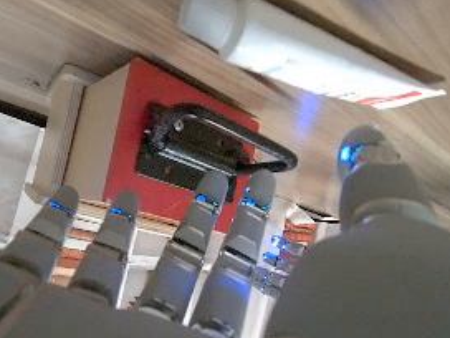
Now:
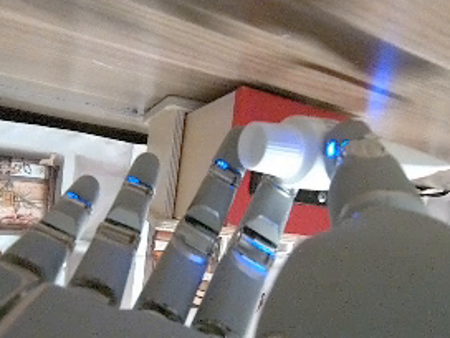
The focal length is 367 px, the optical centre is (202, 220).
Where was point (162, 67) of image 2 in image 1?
[52, 19]
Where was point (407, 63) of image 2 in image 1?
hidden
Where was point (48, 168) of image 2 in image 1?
out of view
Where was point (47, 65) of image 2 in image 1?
out of view
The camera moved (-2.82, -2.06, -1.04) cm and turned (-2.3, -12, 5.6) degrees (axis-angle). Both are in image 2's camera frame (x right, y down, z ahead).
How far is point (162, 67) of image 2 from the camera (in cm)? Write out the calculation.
In image 1: (52, 19)
Lens distortion: small, but non-square pixels can throw off triangulation
Depth by eye ≈ 24.3 cm
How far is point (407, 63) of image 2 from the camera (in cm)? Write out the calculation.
In image 1: hidden, so can't triangulate
Depth by eye ≈ 17.4 cm
